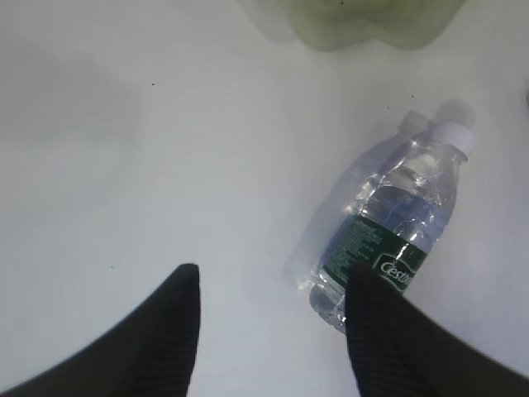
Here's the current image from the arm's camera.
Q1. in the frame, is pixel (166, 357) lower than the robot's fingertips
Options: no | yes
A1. yes

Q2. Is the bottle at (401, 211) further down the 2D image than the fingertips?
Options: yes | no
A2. no

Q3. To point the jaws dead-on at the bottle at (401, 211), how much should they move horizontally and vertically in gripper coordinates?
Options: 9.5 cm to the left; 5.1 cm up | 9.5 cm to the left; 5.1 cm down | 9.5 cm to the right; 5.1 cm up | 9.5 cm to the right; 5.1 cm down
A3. 9.5 cm to the right; 5.1 cm down

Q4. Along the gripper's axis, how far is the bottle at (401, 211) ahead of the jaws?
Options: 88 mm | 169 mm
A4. 169 mm

